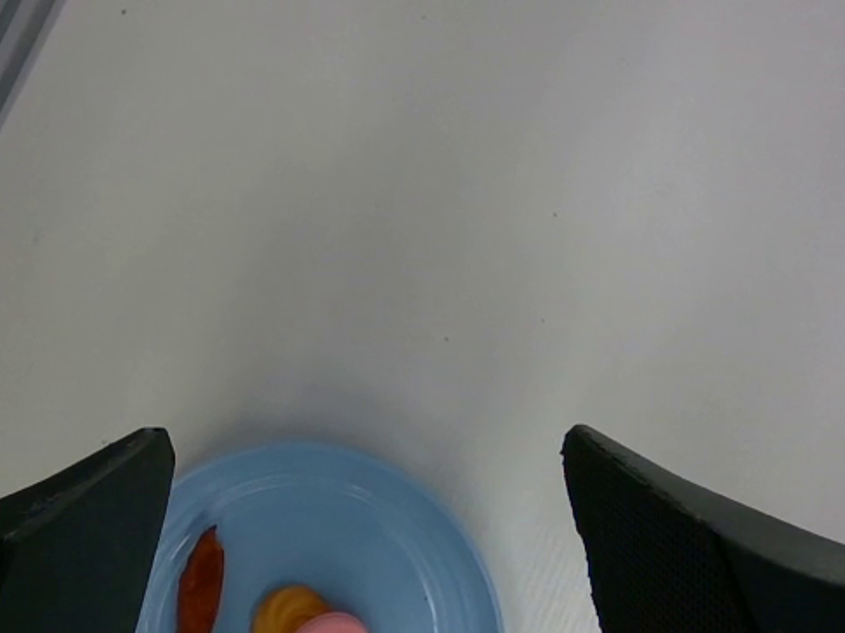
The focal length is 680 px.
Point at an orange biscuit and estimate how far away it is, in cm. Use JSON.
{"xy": [288, 607], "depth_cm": 33.3}
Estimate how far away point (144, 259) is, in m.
0.364
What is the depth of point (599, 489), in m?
0.126
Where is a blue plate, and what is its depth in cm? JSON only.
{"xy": [327, 519], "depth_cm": 34.5}
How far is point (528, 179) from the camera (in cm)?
37.5
